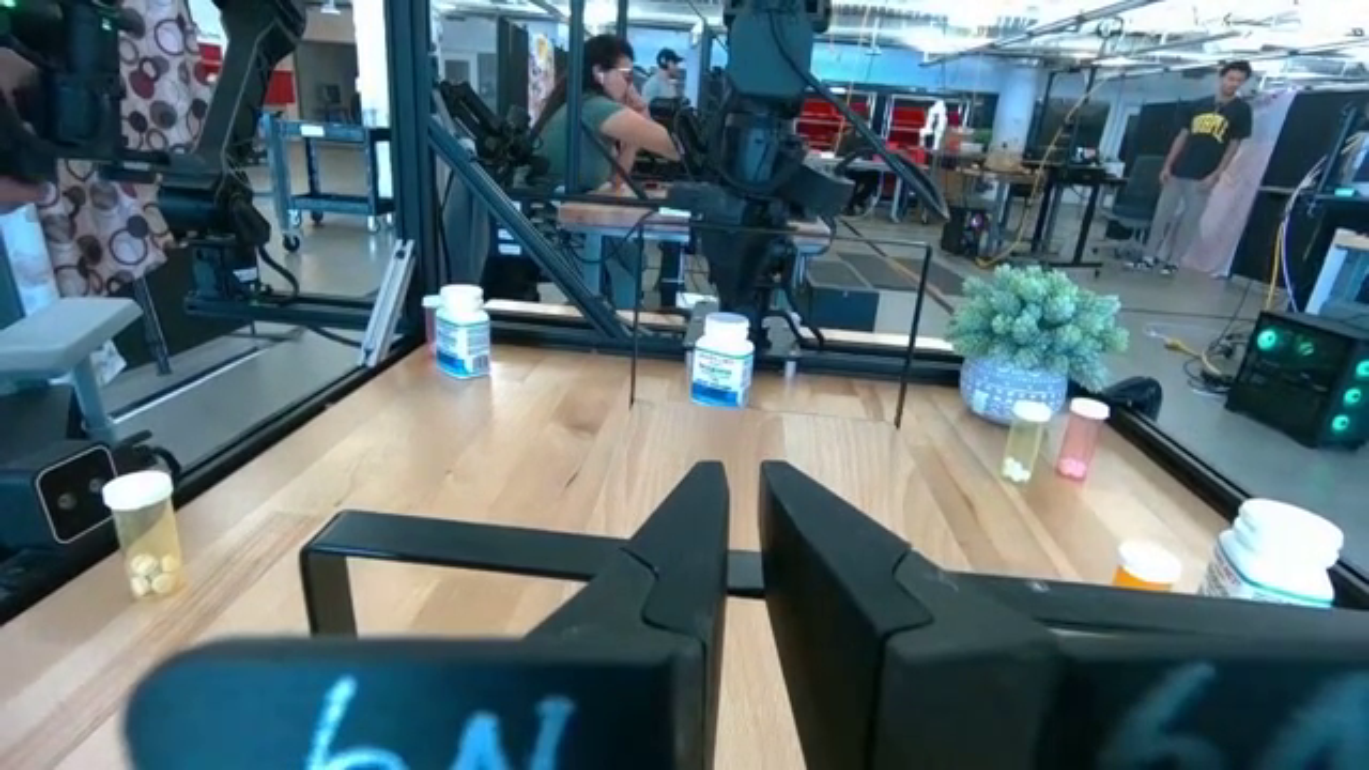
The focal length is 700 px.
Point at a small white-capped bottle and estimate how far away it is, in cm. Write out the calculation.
Pixel: (463, 319)
Edge pixels: (463, 285), (463, 377)
Apparent span = 377 − 285 = 92 px
True span ≈ 9.0 cm
Distance = focal length × true span ÷ apparent span = 700 × 9.0 ÷ 92 = 68.5 cm
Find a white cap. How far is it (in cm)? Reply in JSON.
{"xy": [135, 490], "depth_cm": 33.6}
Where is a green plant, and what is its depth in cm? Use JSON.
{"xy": [1034, 321], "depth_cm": 60.0}
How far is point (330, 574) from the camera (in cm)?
11.1
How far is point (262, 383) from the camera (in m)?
2.682
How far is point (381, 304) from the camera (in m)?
0.735
